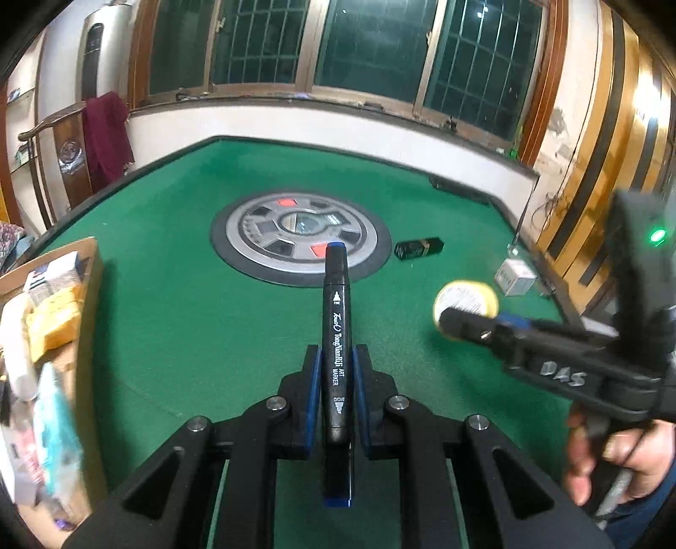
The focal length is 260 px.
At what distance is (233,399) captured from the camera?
0.153m

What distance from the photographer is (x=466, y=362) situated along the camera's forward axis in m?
0.206

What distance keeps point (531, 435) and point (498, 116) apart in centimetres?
163.6

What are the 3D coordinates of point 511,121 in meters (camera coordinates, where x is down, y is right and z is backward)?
(-0.967, 1.030, -1.050)

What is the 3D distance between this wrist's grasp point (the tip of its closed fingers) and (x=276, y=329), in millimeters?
87

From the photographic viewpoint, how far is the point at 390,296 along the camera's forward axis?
0.254 meters

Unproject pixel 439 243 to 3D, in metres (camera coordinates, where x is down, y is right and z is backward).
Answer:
(-0.055, 0.133, -0.321)

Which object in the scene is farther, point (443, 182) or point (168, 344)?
point (443, 182)

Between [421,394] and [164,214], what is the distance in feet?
1.258

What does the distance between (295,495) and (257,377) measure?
3.38 inches

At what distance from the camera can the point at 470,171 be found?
1.158m

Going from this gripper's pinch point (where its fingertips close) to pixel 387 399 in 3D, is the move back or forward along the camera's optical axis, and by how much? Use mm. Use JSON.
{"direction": "back", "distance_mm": 52}

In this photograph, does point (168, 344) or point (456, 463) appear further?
point (168, 344)

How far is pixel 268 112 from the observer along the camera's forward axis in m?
1.141

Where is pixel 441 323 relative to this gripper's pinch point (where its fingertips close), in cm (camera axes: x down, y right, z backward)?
(-0.9, 7.0, -3.3)

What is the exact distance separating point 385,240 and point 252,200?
203 mm

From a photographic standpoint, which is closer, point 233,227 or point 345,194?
point 233,227

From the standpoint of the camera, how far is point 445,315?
0.160 metres

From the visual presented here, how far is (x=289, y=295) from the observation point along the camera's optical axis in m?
0.232

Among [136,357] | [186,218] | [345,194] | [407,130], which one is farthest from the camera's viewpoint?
[407,130]

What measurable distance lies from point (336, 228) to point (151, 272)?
229 mm

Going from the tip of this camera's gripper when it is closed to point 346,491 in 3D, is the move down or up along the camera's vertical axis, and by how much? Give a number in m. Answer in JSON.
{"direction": "down", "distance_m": 0.051}

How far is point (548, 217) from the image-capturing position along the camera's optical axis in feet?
3.776

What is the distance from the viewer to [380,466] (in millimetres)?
134

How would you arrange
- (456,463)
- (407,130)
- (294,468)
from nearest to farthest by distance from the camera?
(456,463) → (294,468) → (407,130)

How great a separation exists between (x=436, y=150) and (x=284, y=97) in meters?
0.833

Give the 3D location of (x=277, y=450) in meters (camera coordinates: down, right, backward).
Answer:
(0.049, -0.018, -0.064)
